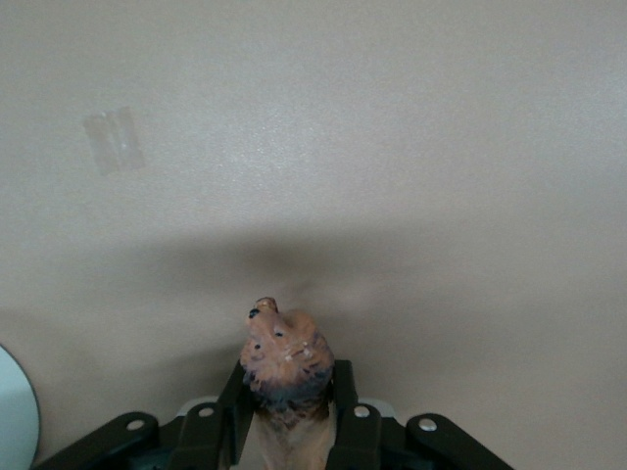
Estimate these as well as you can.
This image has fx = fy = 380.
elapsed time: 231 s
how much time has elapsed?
231 seconds have elapsed.

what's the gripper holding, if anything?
it's got a small brown animal figurine between its fingers.

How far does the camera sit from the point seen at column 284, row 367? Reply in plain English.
13.1 cm.

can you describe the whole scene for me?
a black two-fingered gripper is at the bottom of the view with a small brown and tan animal figurine between its fingers. behind it is a plain beige-grey surface with soft shadows and a piece of clear tape stuck on it. part of a pale bluish rounded object shows at the lower left edge.

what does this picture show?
it shows a black robot gripper with a little orange-brown animal figure between its jaws, over a plain pale surface.

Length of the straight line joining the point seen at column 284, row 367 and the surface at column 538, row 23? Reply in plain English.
Close to 21.2 cm.

